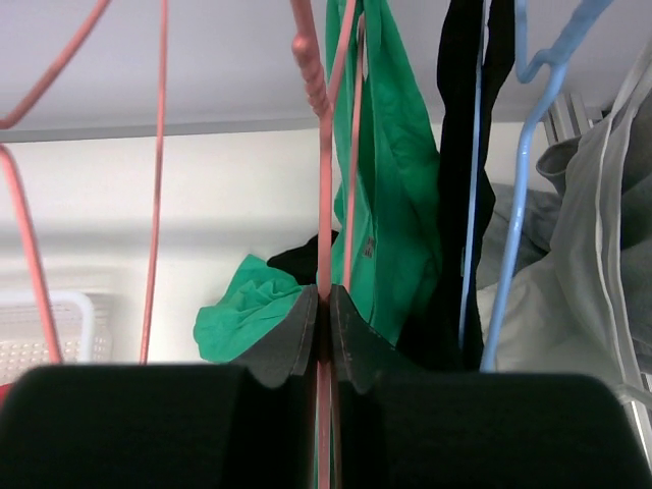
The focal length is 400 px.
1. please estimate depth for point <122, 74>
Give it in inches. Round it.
22 in
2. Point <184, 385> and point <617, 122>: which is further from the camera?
Point <617, 122>
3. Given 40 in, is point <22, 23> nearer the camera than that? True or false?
True
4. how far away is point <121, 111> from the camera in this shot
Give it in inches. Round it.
25 in
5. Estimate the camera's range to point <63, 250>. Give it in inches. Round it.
23 in
